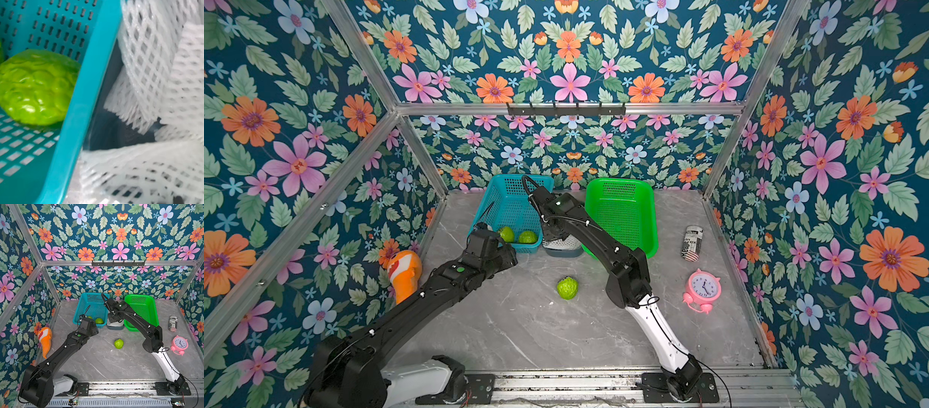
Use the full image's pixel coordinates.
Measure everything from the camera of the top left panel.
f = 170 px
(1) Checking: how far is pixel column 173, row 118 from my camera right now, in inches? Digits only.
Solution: 5.3
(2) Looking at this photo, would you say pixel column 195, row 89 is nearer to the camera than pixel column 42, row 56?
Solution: yes
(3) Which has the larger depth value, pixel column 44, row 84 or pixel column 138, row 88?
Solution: pixel column 44, row 84
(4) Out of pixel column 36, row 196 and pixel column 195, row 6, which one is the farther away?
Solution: pixel column 36, row 196
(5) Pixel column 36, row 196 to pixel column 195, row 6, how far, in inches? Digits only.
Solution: 6.4
